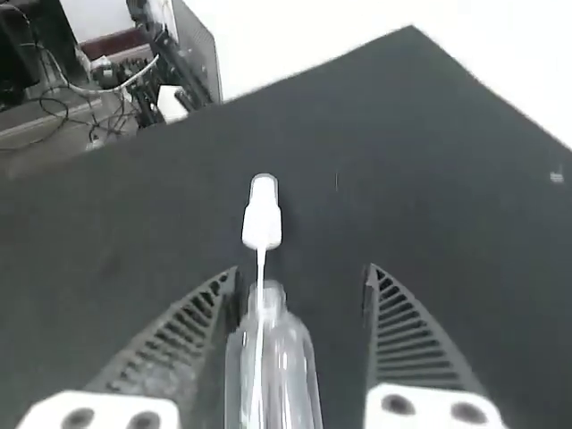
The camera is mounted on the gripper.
Question: how far is it pixel (424, 111) to pixel (414, 318)
Options: 10.2 centimetres | 47.6 centimetres | 22.0 centimetres | 4.7 centimetres
Answer: 22.0 centimetres

Question: how far is it pixel (511, 194) to pixel (184, 321)
Options: 39.3 centimetres | 22.7 centimetres | 67.9 centimetres | 117.6 centimetres
Answer: 22.7 centimetres

Question: how far is it pixel (74, 14) to pixel (112, 262)
Options: 244.0 centimetres | 139.2 centimetres | 427.9 centimetres | 79.4 centimetres
Answer: 139.2 centimetres

Question: depth from camera for pixel (441, 105)
Options: 44.4 centimetres | 29.2 centimetres
Answer: 29.2 centimetres

